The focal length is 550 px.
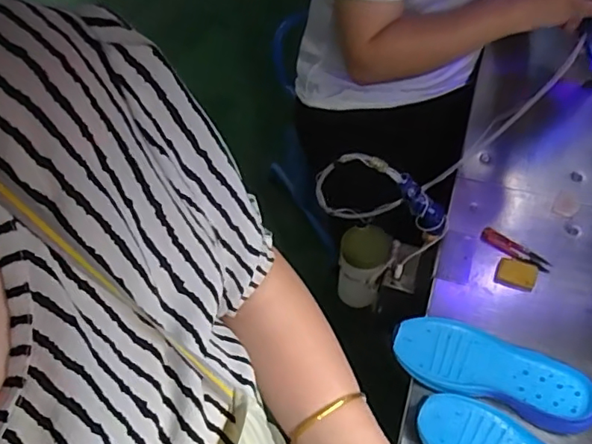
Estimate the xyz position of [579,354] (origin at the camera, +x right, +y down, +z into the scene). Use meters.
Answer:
(0.380, 0.178, 0.753)

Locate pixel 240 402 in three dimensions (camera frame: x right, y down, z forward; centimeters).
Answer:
(-2.9, 9.2, 27.5)

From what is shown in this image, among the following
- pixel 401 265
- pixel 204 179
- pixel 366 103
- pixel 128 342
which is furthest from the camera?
pixel 366 103

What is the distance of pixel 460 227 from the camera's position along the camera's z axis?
843mm

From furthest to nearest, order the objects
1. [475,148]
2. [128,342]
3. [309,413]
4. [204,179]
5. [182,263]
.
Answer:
[475,148], [309,413], [204,179], [182,263], [128,342]

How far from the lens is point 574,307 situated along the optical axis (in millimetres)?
781

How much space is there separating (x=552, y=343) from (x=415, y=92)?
552mm

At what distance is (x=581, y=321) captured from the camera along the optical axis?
0.770 metres

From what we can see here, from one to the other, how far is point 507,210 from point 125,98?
29.53 inches

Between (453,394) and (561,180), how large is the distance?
0.449m

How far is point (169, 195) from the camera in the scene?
0.264 m

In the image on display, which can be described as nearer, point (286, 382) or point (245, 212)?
point (245, 212)

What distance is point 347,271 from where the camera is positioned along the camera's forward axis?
0.909m

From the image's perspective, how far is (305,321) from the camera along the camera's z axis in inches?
15.53

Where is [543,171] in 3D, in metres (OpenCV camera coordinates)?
(0.409, -0.083, 0.936)

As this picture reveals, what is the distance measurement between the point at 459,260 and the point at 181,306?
614 mm

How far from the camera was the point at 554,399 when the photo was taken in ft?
2.184

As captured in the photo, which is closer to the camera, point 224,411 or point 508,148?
point 224,411

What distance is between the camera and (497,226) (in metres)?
0.849

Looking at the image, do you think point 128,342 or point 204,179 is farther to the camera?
point 204,179

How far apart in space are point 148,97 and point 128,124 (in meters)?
0.019

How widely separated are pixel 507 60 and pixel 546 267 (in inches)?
17.01

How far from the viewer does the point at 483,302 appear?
780mm
